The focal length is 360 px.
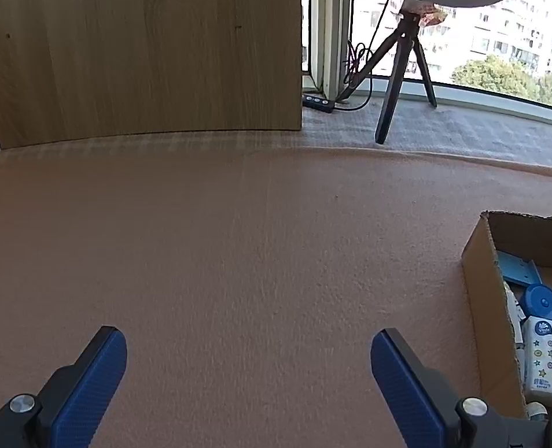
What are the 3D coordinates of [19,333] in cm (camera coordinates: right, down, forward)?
(-24.8, 10.6, 27.0)

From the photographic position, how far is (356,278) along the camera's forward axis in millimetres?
323

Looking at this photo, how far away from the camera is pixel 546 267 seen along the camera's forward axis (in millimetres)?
316

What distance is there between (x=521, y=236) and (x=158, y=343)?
361mm

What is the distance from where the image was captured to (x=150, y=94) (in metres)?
0.474

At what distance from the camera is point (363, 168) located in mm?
440

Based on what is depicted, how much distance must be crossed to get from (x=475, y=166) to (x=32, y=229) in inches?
23.64

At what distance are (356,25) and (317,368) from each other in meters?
0.516

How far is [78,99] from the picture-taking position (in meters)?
0.472

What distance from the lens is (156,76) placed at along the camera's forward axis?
459 millimetres

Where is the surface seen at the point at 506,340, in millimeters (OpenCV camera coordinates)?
(172, 83, 213)

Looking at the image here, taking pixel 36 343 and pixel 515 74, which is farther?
pixel 515 74

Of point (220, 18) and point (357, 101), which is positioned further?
point (357, 101)

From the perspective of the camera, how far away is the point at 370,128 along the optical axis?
515 millimetres

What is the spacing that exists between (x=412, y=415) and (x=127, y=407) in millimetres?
236

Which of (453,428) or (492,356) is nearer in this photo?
(453,428)

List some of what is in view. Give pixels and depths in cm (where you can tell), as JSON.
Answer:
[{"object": "cardboard box", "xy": [485, 296], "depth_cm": 26.6}, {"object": "blue round lid", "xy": [541, 299], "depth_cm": 27.1}, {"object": "tripod", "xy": [407, 39], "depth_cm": 43.8}, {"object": "star-patterned tissue pack", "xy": [549, 357]}]

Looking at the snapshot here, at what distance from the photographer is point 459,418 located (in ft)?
0.218
